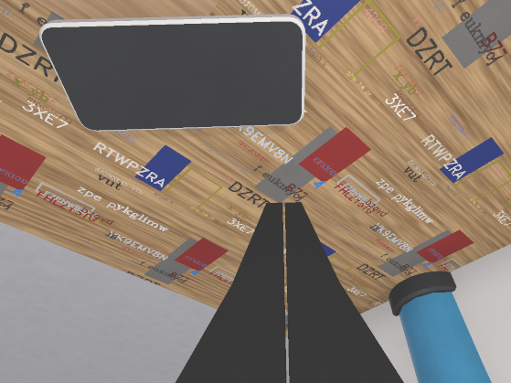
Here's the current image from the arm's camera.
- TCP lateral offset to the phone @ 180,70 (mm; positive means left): 61
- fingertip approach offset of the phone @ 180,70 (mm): 137
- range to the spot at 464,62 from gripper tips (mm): 190
